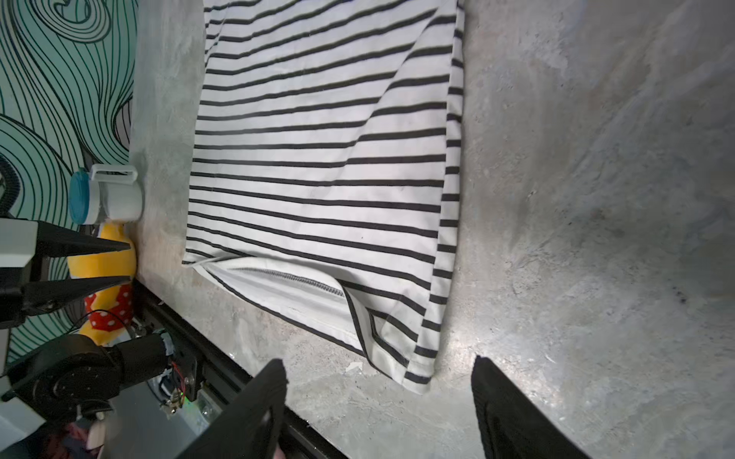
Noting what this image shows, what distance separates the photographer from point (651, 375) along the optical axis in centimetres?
14.2

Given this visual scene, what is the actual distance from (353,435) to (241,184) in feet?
0.973

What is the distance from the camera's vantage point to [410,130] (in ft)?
0.702

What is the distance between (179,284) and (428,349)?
426 mm

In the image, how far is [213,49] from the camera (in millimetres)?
369

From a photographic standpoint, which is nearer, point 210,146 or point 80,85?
point 210,146

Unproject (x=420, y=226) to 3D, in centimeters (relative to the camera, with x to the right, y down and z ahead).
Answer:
(3.6, 0.0, 21.0)

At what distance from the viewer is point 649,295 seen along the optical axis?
143 mm

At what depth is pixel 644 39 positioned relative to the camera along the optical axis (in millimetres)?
143

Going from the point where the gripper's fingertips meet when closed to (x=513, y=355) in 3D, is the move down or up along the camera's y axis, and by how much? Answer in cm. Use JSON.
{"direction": "down", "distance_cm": 3.2}

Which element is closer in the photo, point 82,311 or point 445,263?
point 445,263

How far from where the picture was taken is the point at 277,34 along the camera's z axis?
0.981 feet

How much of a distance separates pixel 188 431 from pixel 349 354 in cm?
36.7

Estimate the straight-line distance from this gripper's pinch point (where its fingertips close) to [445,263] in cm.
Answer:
12.1

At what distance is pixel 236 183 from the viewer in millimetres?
342

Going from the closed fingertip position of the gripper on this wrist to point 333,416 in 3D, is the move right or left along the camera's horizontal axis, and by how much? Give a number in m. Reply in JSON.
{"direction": "left", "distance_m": 0.043}

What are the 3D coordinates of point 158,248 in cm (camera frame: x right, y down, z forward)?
(-39.6, 3.8, 46.8)

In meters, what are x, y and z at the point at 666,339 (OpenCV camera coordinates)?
(0.156, 0.058, 0.139)

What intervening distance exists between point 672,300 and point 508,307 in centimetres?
8.0

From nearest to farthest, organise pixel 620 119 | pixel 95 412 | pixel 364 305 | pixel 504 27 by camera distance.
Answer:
pixel 620 119 → pixel 504 27 → pixel 364 305 → pixel 95 412

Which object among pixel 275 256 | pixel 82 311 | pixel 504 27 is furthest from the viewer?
pixel 82 311

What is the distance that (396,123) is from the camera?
22.0 centimetres

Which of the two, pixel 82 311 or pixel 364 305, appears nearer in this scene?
pixel 364 305

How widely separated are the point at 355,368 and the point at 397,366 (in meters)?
0.047

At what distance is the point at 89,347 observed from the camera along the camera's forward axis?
338 millimetres

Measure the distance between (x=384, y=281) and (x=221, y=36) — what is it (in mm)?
390

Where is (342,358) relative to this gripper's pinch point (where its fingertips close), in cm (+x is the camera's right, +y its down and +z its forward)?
(-3.3, 7.0, 15.8)
